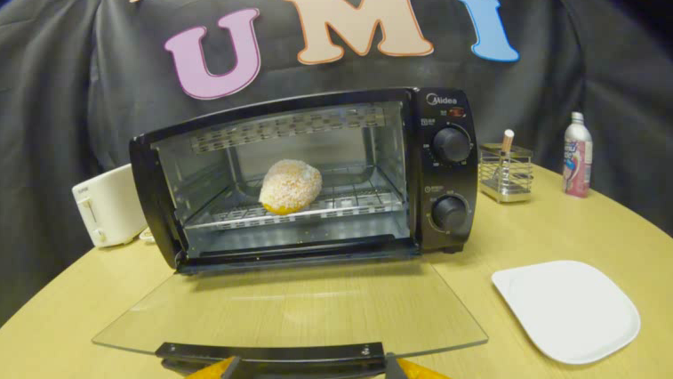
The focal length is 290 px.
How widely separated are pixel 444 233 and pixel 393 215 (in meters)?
0.07

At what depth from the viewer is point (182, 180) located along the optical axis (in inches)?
12.44

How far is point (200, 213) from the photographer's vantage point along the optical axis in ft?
1.14

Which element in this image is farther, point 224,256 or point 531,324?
point 224,256

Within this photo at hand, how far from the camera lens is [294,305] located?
0.808 ft

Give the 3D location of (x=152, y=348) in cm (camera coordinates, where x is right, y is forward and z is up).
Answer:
(-17.0, 18.7, -15.7)

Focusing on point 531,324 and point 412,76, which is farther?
point 412,76

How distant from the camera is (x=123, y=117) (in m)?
0.71

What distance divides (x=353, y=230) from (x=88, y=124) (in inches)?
38.09

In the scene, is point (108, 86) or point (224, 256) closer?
point (224, 256)

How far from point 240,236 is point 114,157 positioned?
73.4 centimetres

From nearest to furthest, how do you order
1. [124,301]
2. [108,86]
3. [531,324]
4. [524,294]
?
[531,324], [524,294], [124,301], [108,86]

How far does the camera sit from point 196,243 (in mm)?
319

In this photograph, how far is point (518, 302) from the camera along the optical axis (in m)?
0.20

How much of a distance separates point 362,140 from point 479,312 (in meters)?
0.35

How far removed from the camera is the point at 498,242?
328 millimetres

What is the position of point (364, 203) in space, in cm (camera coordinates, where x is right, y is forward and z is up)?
(3.1, 32.9, -1.7)

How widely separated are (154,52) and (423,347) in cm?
100.7

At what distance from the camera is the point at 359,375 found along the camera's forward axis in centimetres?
11.9

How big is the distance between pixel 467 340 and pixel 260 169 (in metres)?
0.44

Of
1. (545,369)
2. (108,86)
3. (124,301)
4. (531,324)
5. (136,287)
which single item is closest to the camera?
(545,369)

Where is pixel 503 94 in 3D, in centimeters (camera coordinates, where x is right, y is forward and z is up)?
(47.0, 69.2, 33.7)

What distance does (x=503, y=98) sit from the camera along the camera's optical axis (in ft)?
2.28
